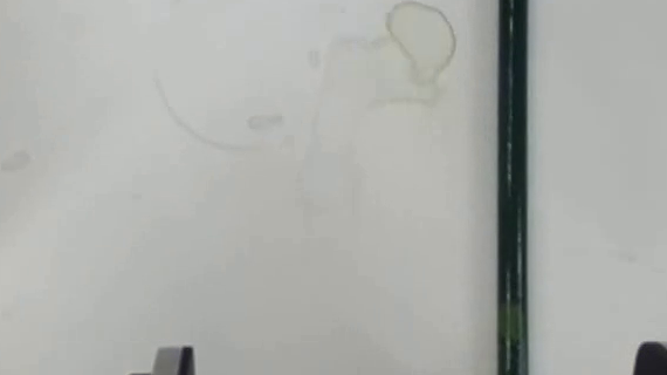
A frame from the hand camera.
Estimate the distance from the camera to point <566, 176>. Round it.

21 centimetres

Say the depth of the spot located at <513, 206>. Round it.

21 centimetres

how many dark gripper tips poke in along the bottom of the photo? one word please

two

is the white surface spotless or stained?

stained

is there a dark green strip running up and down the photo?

yes, there is

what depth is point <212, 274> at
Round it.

21 centimetres

